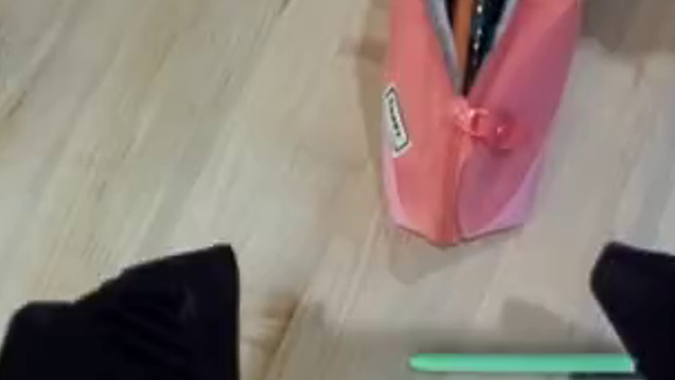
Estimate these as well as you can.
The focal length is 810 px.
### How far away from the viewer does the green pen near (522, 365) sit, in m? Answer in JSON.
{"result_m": 0.447}

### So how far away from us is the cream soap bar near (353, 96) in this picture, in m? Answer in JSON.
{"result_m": null}

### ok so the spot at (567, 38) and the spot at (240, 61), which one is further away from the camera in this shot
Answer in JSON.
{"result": "spot at (240, 61)"}

